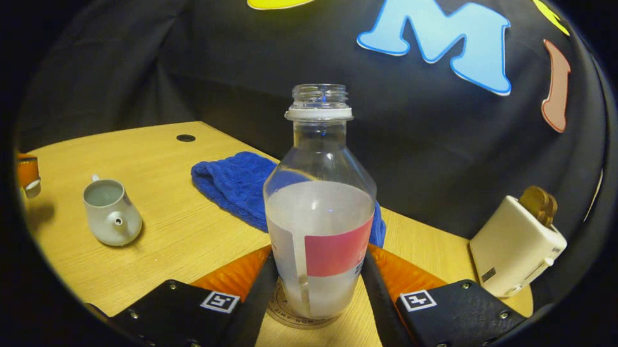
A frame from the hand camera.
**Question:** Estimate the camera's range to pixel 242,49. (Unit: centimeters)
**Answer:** 44.6 cm

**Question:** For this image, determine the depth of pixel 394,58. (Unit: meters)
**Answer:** 0.313 m

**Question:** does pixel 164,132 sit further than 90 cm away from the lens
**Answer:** no

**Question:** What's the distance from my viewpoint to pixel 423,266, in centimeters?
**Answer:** 24.3 cm

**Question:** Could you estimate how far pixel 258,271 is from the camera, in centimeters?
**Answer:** 10.3 cm

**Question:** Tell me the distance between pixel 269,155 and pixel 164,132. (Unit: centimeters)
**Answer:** 33.9 cm

